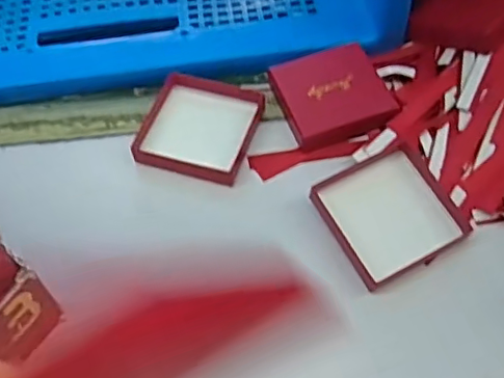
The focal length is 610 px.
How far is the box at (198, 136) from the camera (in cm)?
53.2
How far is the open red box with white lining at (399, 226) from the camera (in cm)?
47.6
